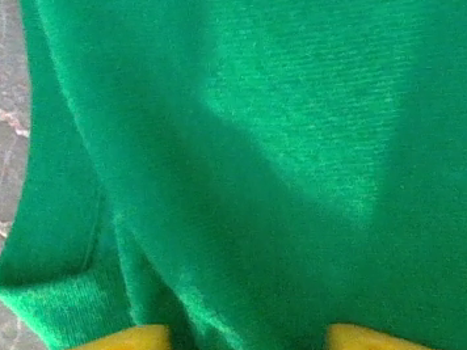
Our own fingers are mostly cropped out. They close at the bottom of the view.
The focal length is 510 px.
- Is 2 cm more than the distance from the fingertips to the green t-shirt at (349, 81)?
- Nope.
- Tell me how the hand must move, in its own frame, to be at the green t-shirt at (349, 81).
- 1.5 cm right; 4.8 cm up; 0.8 cm forward.
